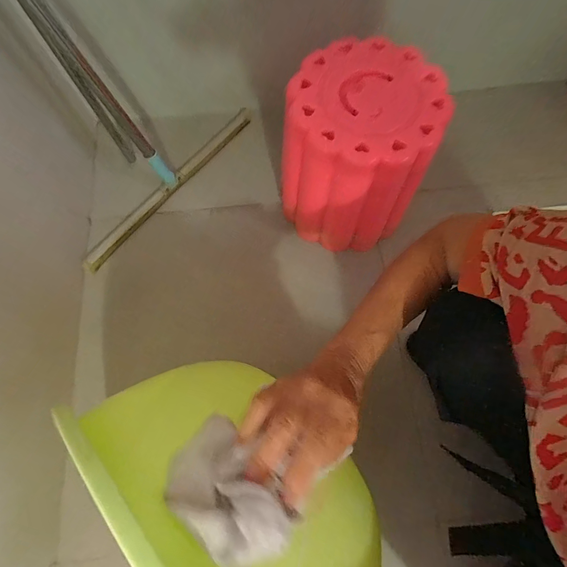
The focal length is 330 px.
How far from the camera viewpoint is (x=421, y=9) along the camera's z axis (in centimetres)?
45.3

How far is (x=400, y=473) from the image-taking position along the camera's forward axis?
547 mm

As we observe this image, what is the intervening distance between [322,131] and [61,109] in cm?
49.8

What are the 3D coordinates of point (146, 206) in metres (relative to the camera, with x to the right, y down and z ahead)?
(-0.271, -0.152, 0.647)

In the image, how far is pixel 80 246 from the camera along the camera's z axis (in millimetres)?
645

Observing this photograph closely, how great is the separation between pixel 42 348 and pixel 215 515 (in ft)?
1.786

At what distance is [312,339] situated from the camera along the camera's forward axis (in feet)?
2.115

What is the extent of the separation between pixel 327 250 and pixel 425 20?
1.261ft

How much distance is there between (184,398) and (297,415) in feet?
0.671

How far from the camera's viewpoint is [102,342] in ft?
2.040

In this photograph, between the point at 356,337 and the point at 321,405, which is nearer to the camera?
the point at 321,405

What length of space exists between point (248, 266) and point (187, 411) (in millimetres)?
322

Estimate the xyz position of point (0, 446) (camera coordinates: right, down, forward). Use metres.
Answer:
(-0.432, 0.248, 0.497)

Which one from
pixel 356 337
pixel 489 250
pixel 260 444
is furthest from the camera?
pixel 356 337

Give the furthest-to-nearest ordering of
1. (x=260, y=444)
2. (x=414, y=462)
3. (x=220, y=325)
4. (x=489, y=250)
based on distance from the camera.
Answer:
(x=220, y=325), (x=414, y=462), (x=489, y=250), (x=260, y=444)

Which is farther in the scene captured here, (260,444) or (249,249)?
(249,249)

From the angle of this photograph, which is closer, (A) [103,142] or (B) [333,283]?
(B) [333,283]

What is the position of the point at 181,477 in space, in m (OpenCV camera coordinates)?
(-0.072, 0.136, 0.230)

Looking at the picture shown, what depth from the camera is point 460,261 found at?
327mm

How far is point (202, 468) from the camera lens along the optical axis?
0.758ft

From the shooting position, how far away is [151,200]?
0.653 m

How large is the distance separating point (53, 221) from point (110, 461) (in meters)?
0.472

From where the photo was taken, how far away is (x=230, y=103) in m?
0.701
